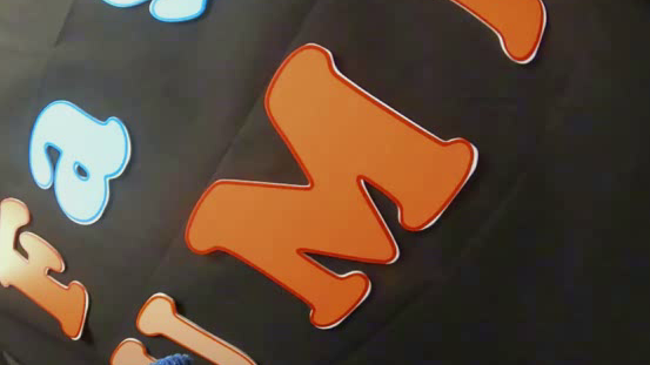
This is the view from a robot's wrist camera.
I'd like to know the distance between the point at column 161, row 218 and the point at column 148, row 197. I need it in cm.

4.7

I'd like to know the distance between the point at column 333, row 243 and the point at column 175, row 147. I need it in cm.

29.9

I'd like to know the distance between the point at column 226, row 252 and the point at column 396, row 311. I need it in cm.

30.1

What's the depth of the point at column 148, row 197 in this frame? I need it in cm.

57.4

Could you estimate how far the point at column 333, row 243 is from the camera? I need it in cm.

55.5

How far is the point at column 396, row 311 from where the picture was taken? I need it in cm.

57.4

